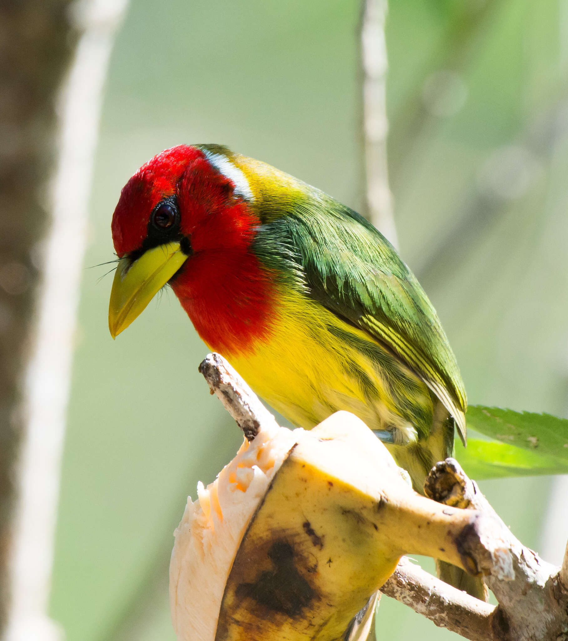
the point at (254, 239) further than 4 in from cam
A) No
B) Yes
B) Yes
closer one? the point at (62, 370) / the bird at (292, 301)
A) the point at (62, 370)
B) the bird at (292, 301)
B) the bird at (292, 301)
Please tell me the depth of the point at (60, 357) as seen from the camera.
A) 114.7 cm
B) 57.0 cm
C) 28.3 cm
C) 28.3 cm
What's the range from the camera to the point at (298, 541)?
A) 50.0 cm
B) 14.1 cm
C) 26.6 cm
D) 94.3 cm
B) 14.1 cm
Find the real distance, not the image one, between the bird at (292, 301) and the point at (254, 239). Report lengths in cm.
1.9 cm
